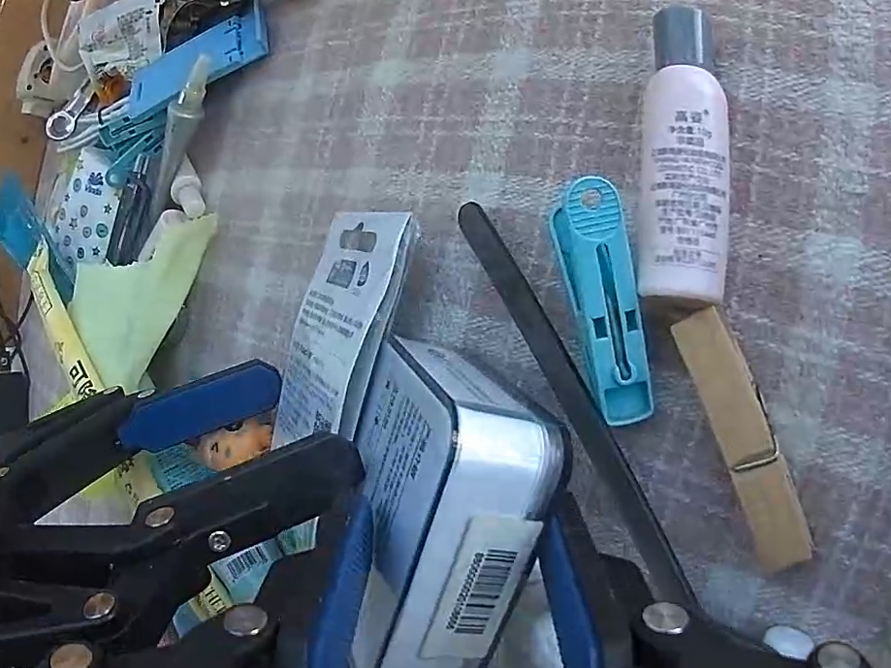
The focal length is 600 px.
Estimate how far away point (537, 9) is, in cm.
15.5
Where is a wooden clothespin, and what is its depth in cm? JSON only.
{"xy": [744, 443], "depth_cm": 11.2}
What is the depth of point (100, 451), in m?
0.17
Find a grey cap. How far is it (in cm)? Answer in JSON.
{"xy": [682, 39], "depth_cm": 11.7}
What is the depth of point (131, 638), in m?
0.09
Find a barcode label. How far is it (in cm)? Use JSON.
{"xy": [478, 589], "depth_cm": 11.1}
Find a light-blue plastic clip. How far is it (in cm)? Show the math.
Pixel: (603, 298)
Edge pixels: (576, 180), (631, 424)
Apparent size = √((631 - 576)² + (424 - 180)²) = 250 px
True size ≈ 5.5 cm
Distance from the camera = focal length · true size / apparent size = 600 · 5.5 / 250 = 13.2 cm
